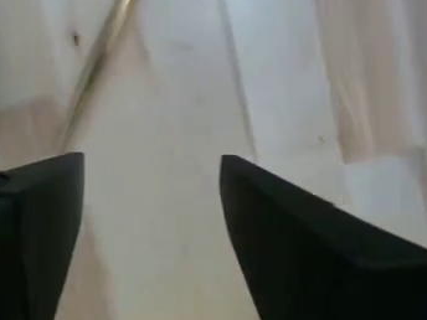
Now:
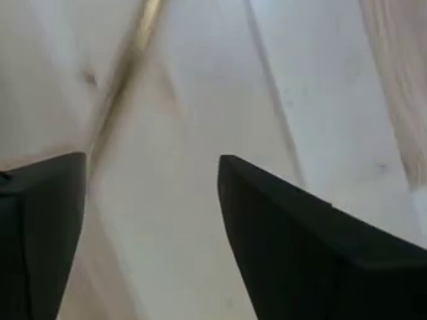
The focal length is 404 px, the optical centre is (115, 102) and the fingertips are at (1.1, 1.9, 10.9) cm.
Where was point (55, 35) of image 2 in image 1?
out of view
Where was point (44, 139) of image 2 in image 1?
[30, 90]
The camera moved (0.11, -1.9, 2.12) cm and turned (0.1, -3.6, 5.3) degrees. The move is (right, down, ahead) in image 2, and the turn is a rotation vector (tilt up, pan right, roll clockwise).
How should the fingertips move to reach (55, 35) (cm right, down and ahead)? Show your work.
Match in image 1: out of view, so can't triangulate
Depth by eye ≈ 17.7 cm
Right of the camera = (x − centre x) × depth ÷ focal length = (55 − 115) × 17.7 ÷ 404 = -2.6 cm
Down from the camera = (y − centre y) × depth ÷ focal length = (35 − 102) × 17.7 ÷ 404 = -2.9 cm
Offset = (right, down, depth) − fingertips = (-2.6, -2.9, 17.7) − (1.1, 1.9, 10.9) = (-3.7, -4.8, 6.8) cm
Is that point where the fingertips would close? no
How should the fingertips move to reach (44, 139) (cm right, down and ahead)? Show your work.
Match in image 1: (30, 90)
Lens distortion: small
With the camera's turn undone = (30, 90) rotated by (-0.1, 3.6, -5.3) degrees = (55, 97)
Parallax in y = 97 − 139 = -42 px
Pixels from centre = 97 − 102 = -5 px
Depth = (focal length × move down − pixels from centre × move ahead) ÷ parallax = (404 × (-1.9) − (-5) × 2.12) ÷ (-42) = (-767.6 − (-10.6)) ÷ (-42) = -757 ÷ (-42) = 18.0 cm
Right of the camera = (x − centre x) × depth ÷ focal length = (44 − 115) × 18.0 ÷ 404 = -3.2 cm
Down from the camera = (y − centre y) × depth ÷ focal length = (139 − 102) × 18.0 ÷ 404 = 1.6 cm
Offset = (right, down, depth) − fingertips = (-3.2, 1.6, 18.0) − (1.1, 1.9, 10.9) = (-4.3, -0.3, 7.1) cm
Is that point where the fingertips would close? no
